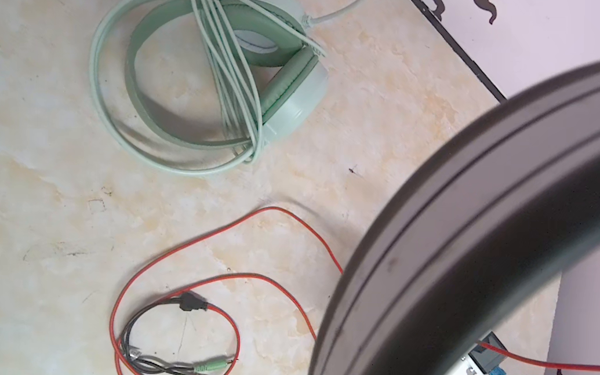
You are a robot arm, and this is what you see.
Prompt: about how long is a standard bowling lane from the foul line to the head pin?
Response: about 60 feet (18 m)

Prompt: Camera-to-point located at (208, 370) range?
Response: About 0.404 m

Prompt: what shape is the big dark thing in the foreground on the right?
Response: curved, like an arc

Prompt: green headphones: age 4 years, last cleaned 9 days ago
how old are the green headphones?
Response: 4 years

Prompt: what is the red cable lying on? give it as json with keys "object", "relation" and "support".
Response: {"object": "red cable", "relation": "on", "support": "beige marbled surface"}

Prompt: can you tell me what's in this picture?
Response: a pale green pair of headphones wrapped in its own cable lies on a beige marbled surface near a looped red cable, with a big dark curved object blurry in the foreground on the right.

